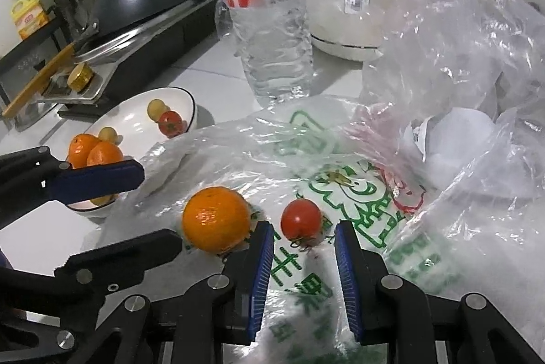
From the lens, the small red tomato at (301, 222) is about 16.1 centimetres away.
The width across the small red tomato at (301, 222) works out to 2.4 centimetres.
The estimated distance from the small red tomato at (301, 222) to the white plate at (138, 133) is 23.6 centimetres.
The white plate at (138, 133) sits 28.6 centimetres from the camera.
